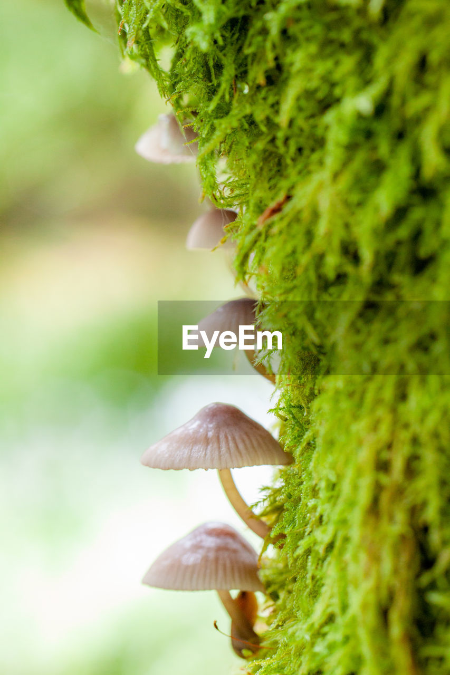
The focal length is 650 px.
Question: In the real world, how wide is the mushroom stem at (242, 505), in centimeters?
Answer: 0.2

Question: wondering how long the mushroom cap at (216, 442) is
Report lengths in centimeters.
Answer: 1.8

